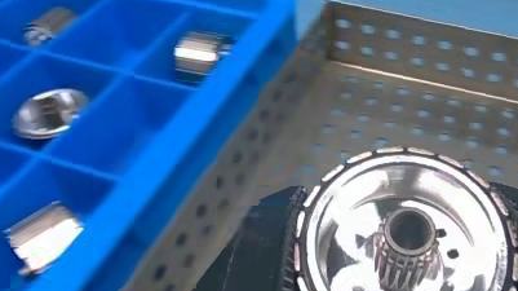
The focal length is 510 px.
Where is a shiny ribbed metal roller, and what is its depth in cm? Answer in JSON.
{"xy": [408, 260], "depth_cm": 7.8}
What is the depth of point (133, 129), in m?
0.274
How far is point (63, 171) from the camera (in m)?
0.222
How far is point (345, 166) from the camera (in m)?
0.092
